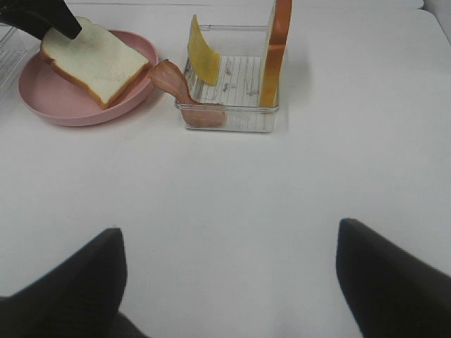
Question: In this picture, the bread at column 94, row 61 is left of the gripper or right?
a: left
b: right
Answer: a

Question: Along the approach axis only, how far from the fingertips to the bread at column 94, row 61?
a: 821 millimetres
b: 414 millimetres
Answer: b

